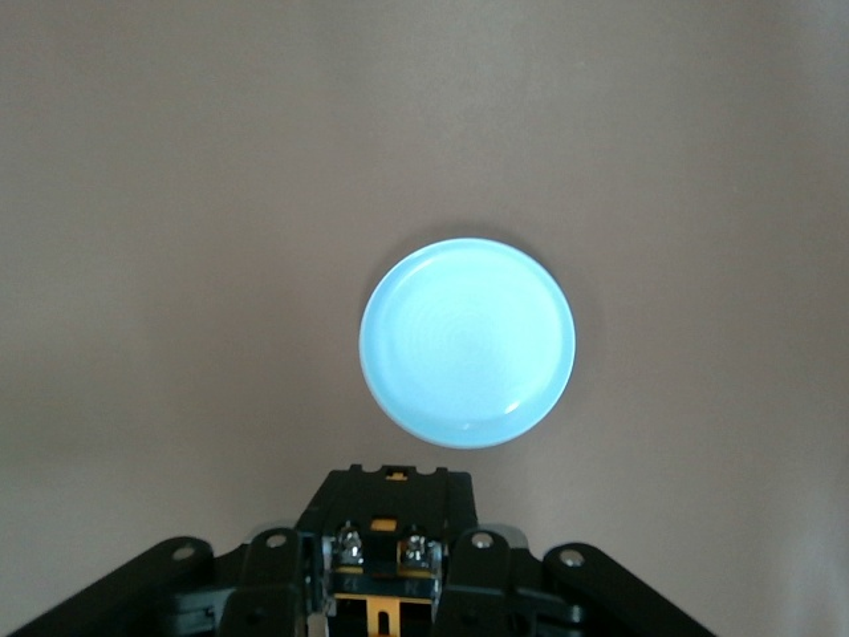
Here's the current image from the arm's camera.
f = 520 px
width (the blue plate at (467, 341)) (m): 0.186
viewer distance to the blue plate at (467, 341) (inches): 18.1
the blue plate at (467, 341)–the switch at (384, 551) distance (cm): 34.9
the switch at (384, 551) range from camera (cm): 11.5
